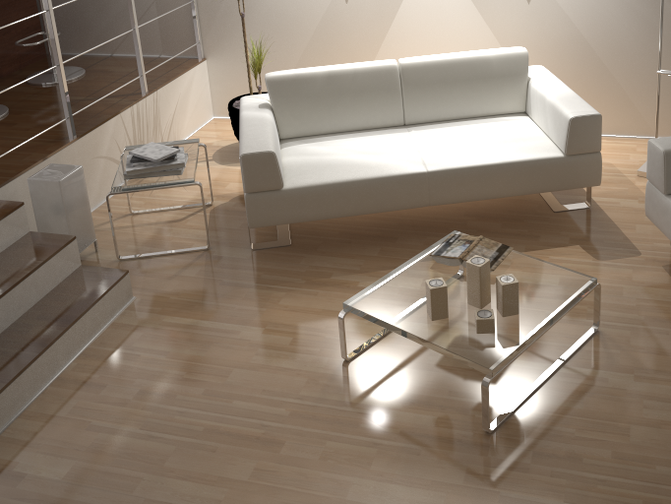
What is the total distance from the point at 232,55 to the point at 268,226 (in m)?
1.82

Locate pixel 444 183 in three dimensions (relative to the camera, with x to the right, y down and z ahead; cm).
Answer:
(53, -33, 419)

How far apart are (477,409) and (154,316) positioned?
152 centimetres

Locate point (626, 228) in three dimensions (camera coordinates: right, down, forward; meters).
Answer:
(1.44, -0.11, 4.28)

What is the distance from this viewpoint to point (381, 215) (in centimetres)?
463

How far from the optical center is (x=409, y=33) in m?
5.42

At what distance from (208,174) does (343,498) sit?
2361 millimetres

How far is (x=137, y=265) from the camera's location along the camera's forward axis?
4.38 meters

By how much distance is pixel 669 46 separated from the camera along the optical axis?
16.2 ft

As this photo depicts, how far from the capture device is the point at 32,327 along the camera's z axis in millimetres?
3682

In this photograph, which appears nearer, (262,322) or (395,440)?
(395,440)

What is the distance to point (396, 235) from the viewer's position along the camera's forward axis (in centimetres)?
442

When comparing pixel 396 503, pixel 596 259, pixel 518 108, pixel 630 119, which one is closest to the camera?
pixel 396 503

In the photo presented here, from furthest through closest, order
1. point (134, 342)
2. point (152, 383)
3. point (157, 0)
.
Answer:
point (157, 0)
point (134, 342)
point (152, 383)

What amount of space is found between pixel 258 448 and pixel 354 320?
812mm

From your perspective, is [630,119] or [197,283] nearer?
[197,283]

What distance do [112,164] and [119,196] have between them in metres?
0.19

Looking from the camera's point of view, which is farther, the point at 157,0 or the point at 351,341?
the point at 157,0

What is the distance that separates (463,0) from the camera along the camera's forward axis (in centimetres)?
520

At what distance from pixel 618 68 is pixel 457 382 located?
2661mm

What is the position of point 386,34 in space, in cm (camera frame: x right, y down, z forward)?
(33, -140, 548)

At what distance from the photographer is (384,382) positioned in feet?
11.2

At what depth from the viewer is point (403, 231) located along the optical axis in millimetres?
4450
